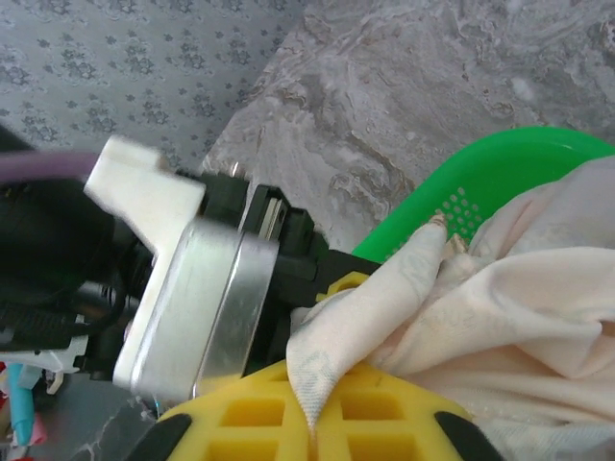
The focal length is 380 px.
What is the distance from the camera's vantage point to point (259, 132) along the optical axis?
1.971ft

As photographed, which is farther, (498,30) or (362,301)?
(498,30)

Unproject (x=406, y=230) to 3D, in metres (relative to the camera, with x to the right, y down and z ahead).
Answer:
(0.073, -0.001, 0.279)

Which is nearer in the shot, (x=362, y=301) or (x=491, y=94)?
(x=362, y=301)

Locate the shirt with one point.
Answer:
[518,297]

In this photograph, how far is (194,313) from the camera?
85 mm

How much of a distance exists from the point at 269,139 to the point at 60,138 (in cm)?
33.1

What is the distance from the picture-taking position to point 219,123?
2.345 feet

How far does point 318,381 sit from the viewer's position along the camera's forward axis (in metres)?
0.069

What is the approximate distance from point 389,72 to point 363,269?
397 millimetres

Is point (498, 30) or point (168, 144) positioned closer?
point (498, 30)

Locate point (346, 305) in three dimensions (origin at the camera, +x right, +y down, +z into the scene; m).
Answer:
(0.008, 0.016, 0.082)

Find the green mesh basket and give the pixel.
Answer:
(480, 172)

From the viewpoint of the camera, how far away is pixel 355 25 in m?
0.545

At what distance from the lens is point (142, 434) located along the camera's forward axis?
1.730 feet

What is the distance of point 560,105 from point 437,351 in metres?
0.336

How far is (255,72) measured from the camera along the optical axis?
703mm

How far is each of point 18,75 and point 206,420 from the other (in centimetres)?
64.9

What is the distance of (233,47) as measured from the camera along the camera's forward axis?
661 millimetres
